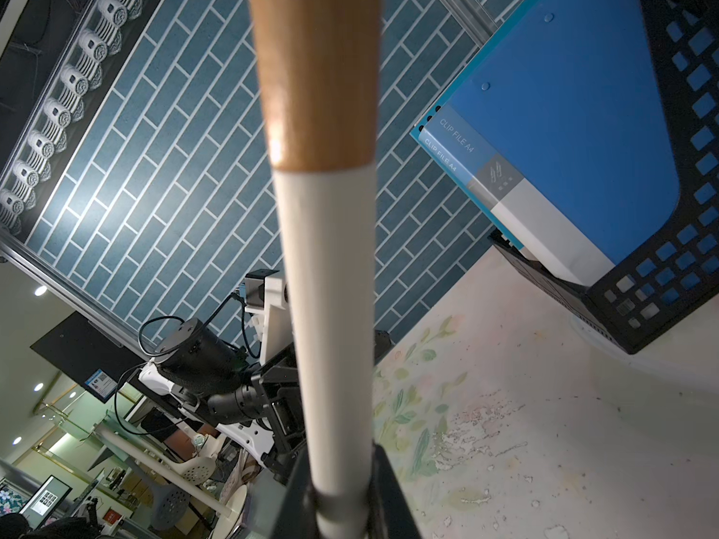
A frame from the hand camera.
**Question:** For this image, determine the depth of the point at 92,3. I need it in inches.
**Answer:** 23.6 in

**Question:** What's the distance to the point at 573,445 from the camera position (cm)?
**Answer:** 34.5 cm

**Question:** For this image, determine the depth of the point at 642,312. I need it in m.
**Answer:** 0.348 m

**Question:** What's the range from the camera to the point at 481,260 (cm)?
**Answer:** 72.1 cm

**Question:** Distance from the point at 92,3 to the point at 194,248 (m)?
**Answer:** 0.482 m

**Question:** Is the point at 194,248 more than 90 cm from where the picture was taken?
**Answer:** No

